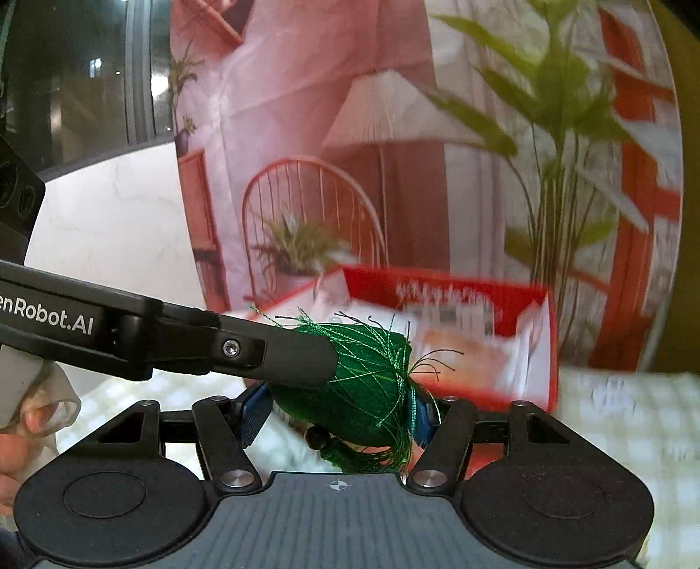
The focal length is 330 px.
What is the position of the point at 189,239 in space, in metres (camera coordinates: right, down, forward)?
(-0.555, -0.249, 1.123)

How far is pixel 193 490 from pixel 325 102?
63.8 cm

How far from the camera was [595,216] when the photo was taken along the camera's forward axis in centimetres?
36.5

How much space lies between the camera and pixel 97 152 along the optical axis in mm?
951

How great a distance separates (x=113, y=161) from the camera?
2.984 feet

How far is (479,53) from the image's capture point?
35.0 cm

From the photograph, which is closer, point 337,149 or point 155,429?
point 155,429

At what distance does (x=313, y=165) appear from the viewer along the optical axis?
60.0 cm

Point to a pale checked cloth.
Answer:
(626, 420)

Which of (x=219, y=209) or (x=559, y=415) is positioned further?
(x=219, y=209)

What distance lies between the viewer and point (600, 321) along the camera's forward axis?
0.412 meters

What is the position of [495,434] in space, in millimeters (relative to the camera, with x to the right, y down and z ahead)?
(45, 36, 80)

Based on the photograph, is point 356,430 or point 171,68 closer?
point 356,430

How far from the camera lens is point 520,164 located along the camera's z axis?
40.6cm

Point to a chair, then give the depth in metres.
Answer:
(373, 212), 0.569 metres

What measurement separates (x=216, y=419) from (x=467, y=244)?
51.8cm

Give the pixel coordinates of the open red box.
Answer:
(473, 333)

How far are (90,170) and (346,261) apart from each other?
103.7cm

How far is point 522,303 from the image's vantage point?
0.373 metres

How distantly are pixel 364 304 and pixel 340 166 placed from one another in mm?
265
